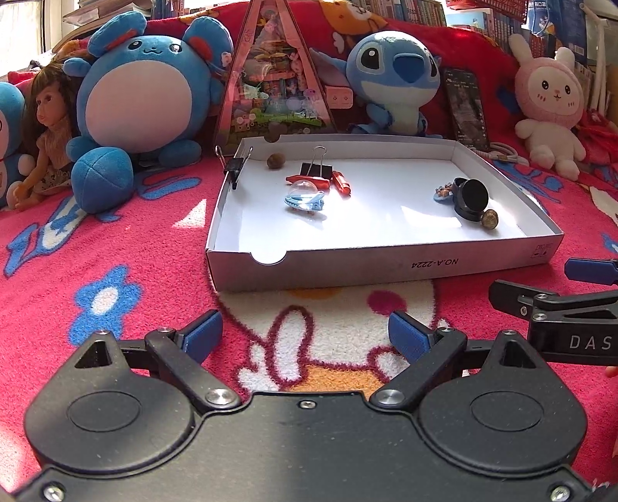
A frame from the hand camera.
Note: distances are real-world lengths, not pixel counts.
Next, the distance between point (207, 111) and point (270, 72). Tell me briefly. The estimated distance from point (270, 72) to point (207, 111) is 10.3 centimetres.
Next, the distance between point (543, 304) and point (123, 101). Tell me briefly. The estimated distance from point (123, 101) to point (543, 304) is 43.2 centimetres.
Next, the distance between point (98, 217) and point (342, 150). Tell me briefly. The estimated distance from point (342, 150) to point (98, 217) is 30.3 centimetres.
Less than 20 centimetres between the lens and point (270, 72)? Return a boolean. False
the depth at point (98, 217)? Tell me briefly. Judging by eye, point (98, 217) is 25.1 centimetres from the camera.
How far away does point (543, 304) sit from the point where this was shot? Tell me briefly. The picture puts point (543, 304) at a depth of 10.3 centimetres.
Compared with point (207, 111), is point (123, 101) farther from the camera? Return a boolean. False
